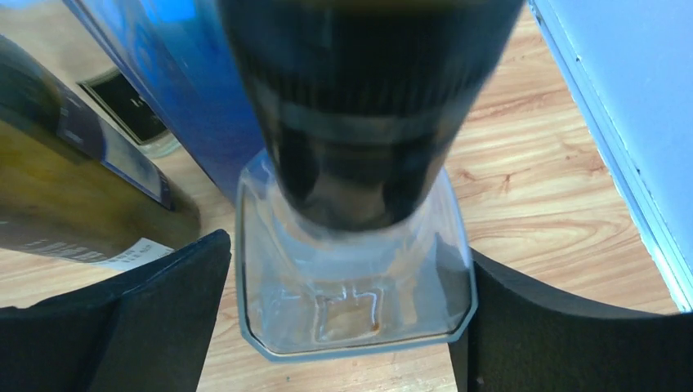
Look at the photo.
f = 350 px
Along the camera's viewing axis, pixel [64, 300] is 3.0 in out.
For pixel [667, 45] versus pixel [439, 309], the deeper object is pixel [667, 45].
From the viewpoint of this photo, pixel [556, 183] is 12.7 in away.
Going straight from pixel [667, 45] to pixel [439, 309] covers 15.9 in.
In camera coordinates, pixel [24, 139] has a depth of 4.7 in.
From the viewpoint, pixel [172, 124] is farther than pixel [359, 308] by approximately 1.9 in.
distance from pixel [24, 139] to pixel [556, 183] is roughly 14.5 in
